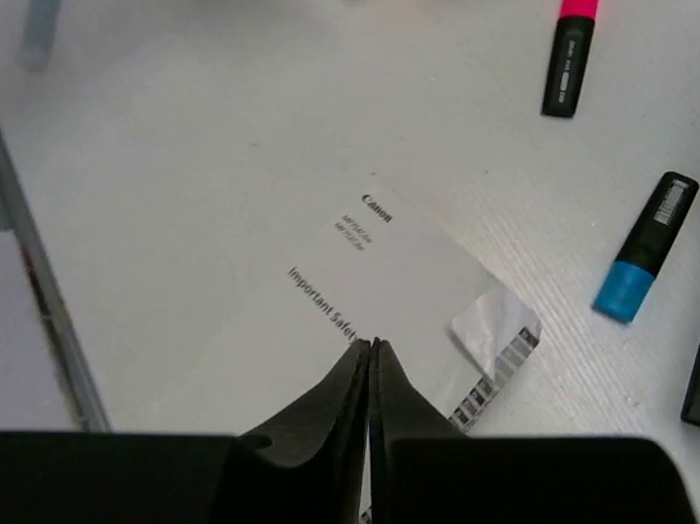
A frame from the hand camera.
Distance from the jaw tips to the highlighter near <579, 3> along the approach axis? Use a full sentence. Moving straight along its axis, the tool tip reaches the level of the highlighter near <579, 3> after 31.4 centimeters.
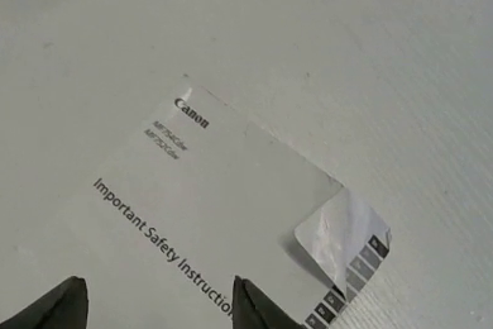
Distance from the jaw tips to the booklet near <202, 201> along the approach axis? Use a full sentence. Moving straight along its axis, the tool tip reaches the level of the booklet near <202, 201> after 13.4 centimeters.
